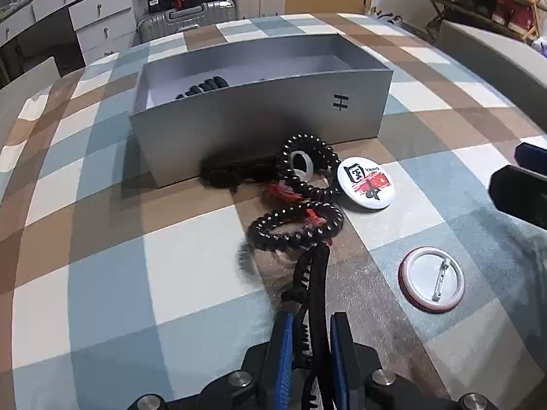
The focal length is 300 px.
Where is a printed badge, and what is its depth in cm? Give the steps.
Location: (365, 182)
Opposite edges: (338, 164), (391, 201)
Size in pixels = sqrt((391 - 338)**2 + (201 - 164)**2) = 65 px
Actual size ~ 4.2 cm
Distance from the camera = focal length * actual size / size in pixels = 300 * 4.2 / 65 = 19.4 cm
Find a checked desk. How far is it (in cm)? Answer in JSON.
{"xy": [93, 257], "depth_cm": 15.9}
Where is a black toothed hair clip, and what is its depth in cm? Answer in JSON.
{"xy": [314, 300], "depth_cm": 12.3}
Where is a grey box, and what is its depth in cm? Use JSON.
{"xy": [262, 111], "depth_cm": 17.6}
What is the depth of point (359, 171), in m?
0.193
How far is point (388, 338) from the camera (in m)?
0.145
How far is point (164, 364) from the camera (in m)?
0.130
